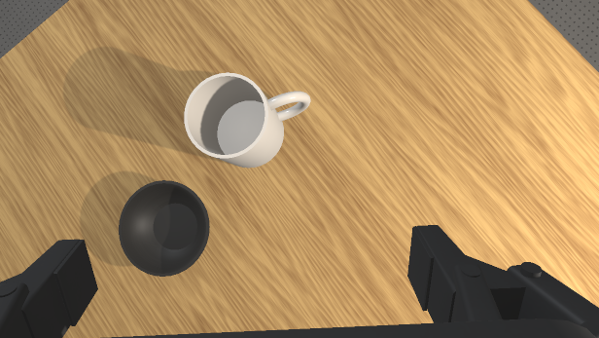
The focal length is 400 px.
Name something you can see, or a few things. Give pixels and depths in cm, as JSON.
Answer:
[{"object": "mug", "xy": [238, 119], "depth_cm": 43.8}, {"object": "bowl", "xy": [163, 228], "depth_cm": 43.6}]

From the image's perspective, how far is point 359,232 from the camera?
1.364 feet

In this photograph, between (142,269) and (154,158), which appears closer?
(142,269)

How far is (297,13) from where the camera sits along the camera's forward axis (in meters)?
0.445

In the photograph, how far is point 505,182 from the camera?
404 millimetres

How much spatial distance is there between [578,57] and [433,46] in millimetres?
141

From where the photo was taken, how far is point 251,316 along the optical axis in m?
0.421

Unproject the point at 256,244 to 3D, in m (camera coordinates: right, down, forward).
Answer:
(-0.046, 0.081, 0.427)

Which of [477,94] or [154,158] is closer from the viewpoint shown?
[477,94]

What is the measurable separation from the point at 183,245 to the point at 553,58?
429 mm

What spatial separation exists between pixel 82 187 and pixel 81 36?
0.179 m

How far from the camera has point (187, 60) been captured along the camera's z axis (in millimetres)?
455

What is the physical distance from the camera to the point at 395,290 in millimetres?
406

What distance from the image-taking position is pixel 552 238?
39.4 cm

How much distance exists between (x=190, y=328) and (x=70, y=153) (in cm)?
24.1

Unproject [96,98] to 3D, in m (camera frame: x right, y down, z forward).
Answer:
(-0.235, -0.081, 0.464)

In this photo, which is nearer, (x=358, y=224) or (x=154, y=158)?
(x=358, y=224)

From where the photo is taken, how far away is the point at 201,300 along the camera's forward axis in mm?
428
